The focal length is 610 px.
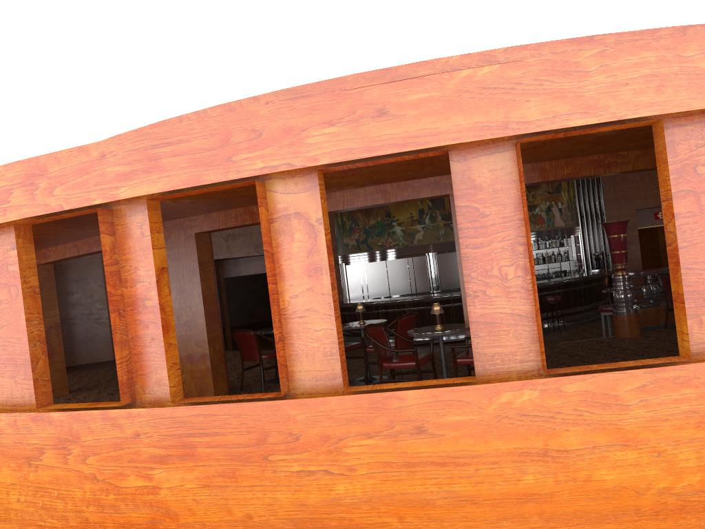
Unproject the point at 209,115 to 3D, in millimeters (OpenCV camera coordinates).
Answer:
(-1680, -1852, 7179)

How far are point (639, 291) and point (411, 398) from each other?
6.51m

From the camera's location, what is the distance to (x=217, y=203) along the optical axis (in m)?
6.39

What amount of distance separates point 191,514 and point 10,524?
1.76 metres

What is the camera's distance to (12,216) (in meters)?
4.62

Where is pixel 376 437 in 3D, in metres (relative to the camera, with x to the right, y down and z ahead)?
(0.15, 1.03, 3.83)

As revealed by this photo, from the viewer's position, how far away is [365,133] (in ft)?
12.4

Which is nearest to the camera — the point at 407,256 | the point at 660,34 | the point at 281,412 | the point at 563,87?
the point at 563,87

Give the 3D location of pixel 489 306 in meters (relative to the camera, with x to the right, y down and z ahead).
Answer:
(0.87, 0.21, 3.90)

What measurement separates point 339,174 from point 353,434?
8.19 ft

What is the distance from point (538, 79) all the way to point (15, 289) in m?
4.27

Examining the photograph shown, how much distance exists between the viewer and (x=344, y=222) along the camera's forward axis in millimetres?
15803

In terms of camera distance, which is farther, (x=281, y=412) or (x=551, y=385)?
(x=281, y=412)

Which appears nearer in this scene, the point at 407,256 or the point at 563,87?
the point at 563,87

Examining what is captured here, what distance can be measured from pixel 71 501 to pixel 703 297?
15.1ft

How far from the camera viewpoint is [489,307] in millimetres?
3897

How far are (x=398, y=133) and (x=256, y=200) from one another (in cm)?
303

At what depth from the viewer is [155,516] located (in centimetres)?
427

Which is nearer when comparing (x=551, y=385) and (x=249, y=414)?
(x=551, y=385)

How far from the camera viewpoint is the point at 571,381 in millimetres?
3633

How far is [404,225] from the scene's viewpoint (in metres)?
15.8

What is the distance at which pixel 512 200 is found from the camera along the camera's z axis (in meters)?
3.86

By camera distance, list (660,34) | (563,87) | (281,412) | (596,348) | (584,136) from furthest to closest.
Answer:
(596,348) → (660,34) → (584,136) → (281,412) → (563,87)
